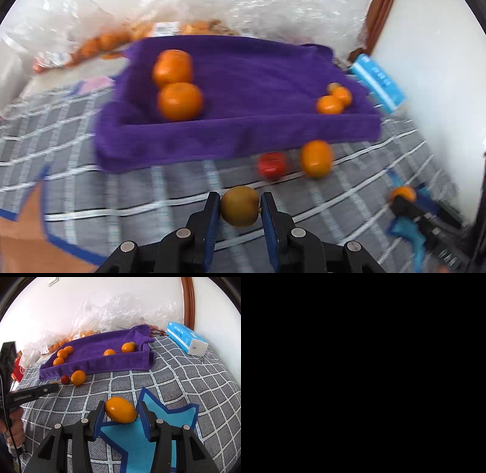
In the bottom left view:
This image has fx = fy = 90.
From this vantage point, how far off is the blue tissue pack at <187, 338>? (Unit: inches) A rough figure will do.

8 inches

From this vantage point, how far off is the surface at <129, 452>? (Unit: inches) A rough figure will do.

3 inches

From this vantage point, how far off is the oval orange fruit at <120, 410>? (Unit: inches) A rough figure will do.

4 inches

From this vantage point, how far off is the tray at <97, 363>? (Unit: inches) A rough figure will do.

8 inches

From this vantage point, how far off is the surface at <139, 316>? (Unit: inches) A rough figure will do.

12 inches

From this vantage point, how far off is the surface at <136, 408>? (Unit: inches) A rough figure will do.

5 inches

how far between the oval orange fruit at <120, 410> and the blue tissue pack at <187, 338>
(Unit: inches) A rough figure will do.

10 inches

